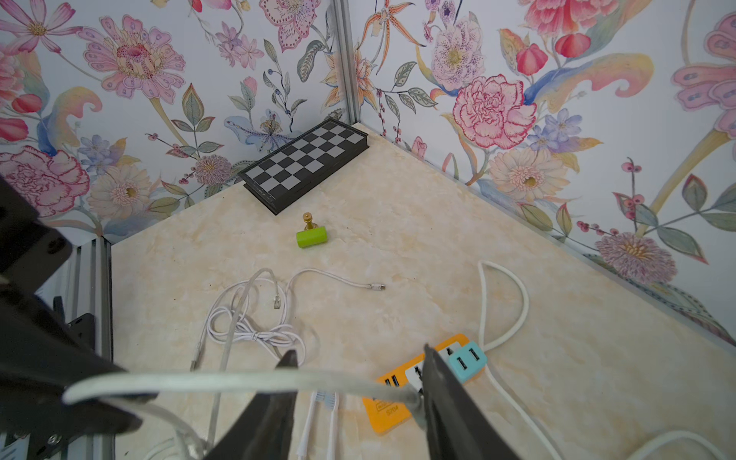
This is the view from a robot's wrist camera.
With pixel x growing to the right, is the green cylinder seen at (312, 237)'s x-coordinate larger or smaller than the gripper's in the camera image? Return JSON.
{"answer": "smaller"}
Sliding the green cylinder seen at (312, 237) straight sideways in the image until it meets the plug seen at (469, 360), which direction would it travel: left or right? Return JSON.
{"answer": "right"}
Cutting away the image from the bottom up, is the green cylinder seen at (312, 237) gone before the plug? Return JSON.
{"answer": "no"}
